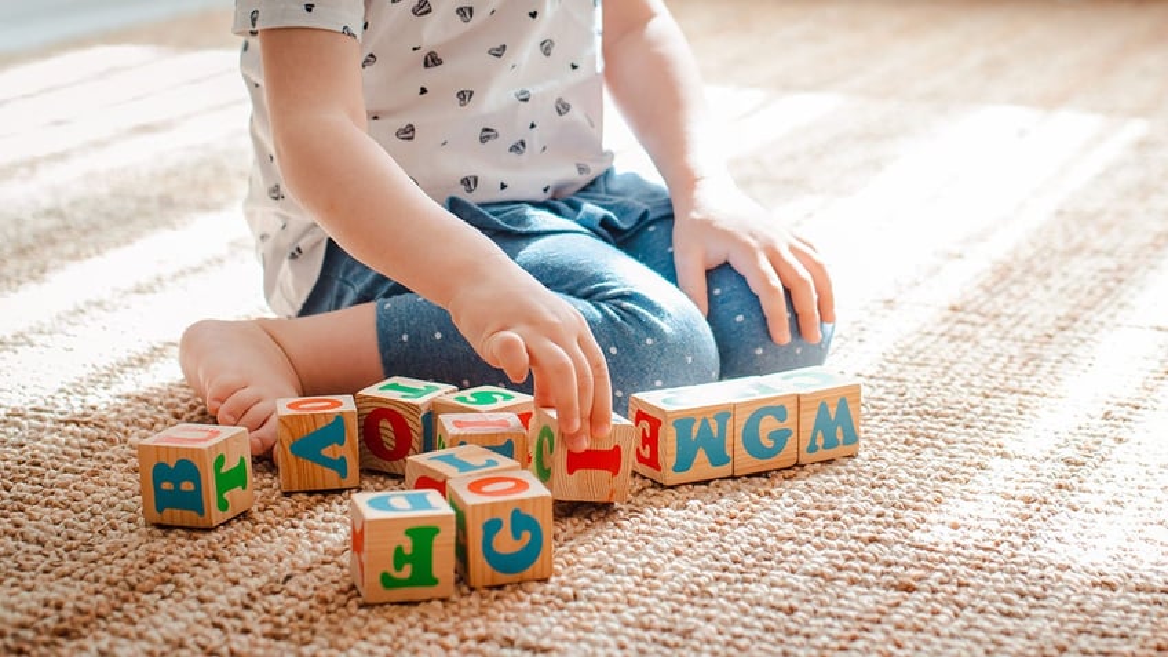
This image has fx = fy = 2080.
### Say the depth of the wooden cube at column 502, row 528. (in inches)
Estimated at 38.6 inches.

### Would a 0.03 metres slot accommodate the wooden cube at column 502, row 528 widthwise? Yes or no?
No.

